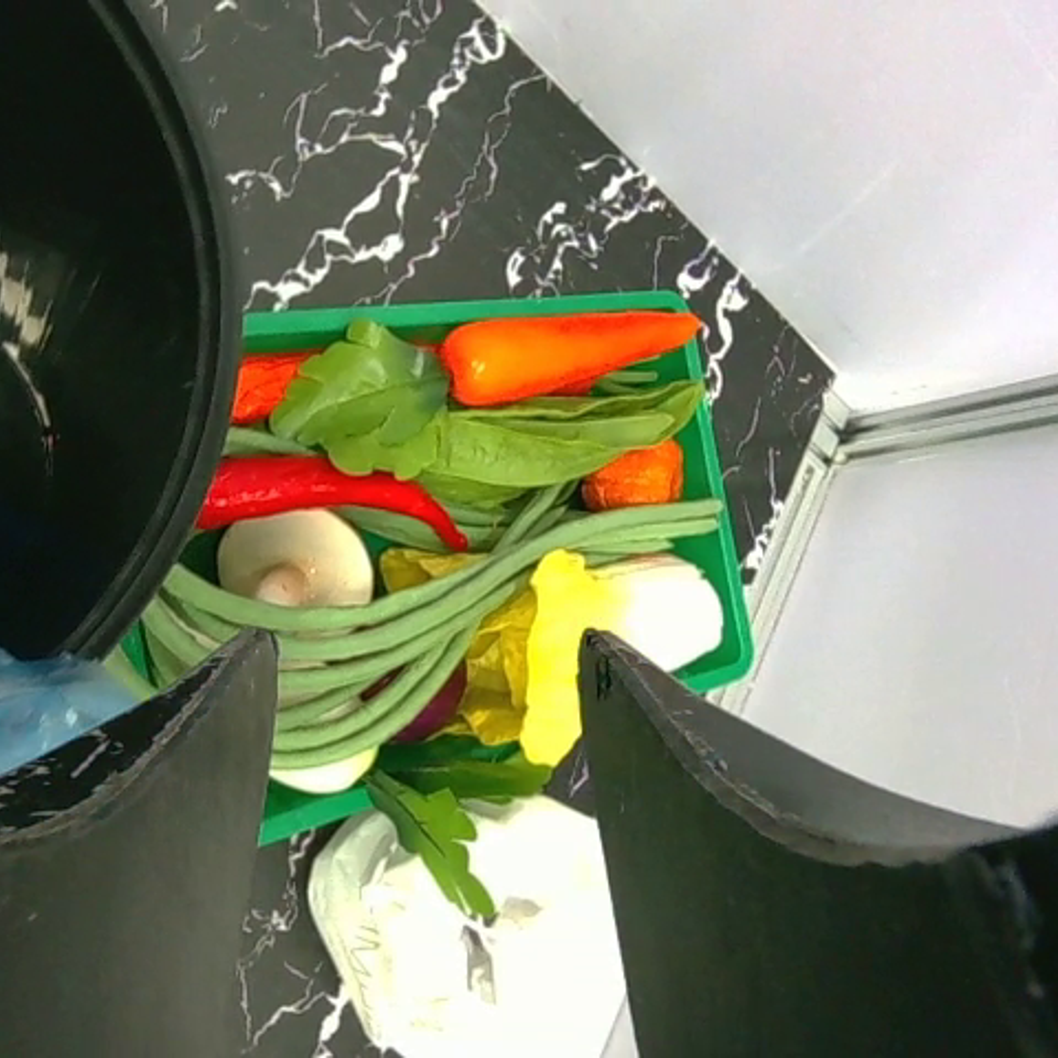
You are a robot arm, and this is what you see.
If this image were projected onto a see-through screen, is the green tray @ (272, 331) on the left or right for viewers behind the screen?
Right.
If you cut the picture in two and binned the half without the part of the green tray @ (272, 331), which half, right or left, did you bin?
Right.
